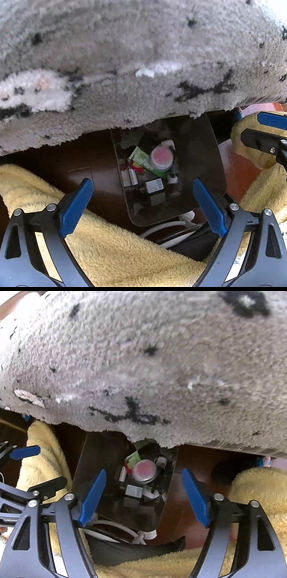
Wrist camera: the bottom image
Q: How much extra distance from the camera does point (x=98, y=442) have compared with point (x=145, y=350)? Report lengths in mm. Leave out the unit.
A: 229
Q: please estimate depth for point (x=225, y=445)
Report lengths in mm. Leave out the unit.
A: 154
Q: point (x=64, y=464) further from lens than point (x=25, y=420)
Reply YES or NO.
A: NO
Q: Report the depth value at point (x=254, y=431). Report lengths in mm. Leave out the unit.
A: 103
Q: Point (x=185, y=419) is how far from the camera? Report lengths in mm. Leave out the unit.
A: 123
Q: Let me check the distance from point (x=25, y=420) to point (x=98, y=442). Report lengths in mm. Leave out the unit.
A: 639
